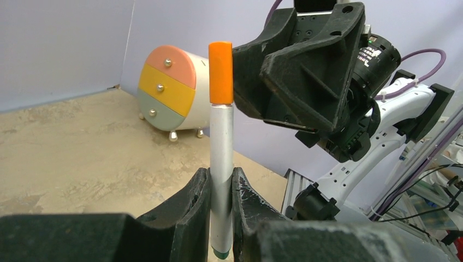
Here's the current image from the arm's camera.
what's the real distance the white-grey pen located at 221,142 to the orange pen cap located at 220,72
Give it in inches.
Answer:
approx 1.4 in
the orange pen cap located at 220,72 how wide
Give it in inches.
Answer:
Maybe 0.5 in.
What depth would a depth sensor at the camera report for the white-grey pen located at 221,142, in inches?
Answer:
4.8 in or so.
